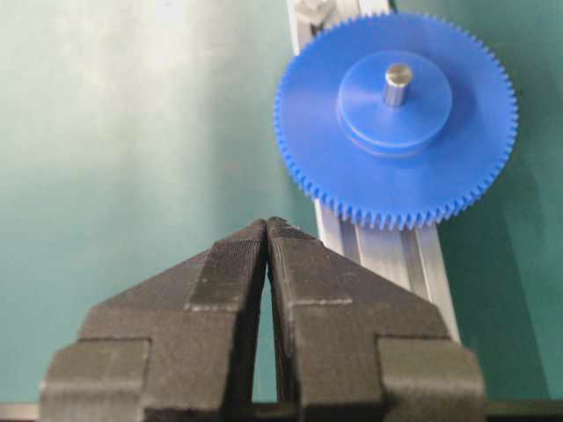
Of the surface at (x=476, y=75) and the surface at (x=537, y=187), the surface at (x=476, y=75) is higher.
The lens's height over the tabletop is 30.3 cm.
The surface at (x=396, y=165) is 5.1 cm above the tabletop.
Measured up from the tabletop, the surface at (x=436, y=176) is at 5.1 cm.
